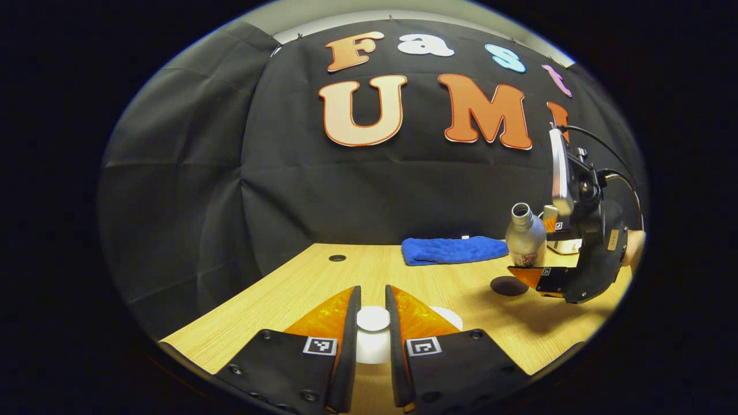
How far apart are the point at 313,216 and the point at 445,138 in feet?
1.92

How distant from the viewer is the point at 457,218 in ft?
2.04

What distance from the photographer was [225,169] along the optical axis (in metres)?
0.51

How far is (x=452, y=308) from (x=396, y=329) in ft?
0.90

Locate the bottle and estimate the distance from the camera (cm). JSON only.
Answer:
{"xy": [526, 236], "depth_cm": 18.9}

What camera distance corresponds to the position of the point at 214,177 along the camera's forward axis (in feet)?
1.50

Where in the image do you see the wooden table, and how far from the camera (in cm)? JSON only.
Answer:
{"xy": [288, 294], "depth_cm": 34.3}

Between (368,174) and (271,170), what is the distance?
38.1 cm

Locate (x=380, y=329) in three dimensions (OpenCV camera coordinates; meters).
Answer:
(0.006, 0.076, 0.084)

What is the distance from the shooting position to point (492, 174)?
54.2 centimetres

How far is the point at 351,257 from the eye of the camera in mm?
586

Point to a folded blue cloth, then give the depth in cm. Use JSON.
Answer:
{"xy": [452, 249], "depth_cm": 51.5}

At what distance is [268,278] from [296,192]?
385 mm

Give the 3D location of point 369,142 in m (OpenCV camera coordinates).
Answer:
(0.002, -0.277, 0.609)

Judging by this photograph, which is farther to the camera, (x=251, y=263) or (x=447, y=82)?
(x=251, y=263)

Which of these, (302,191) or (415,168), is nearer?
(415,168)

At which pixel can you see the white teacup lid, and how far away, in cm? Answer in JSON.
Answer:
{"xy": [373, 318], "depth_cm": 9.4}

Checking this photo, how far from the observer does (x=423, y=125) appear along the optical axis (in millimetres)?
552

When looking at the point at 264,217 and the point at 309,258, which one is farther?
the point at 264,217

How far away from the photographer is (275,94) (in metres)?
0.57

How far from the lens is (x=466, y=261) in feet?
1.50

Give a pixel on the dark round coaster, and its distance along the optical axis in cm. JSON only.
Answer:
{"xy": [509, 285], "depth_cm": 29.6}
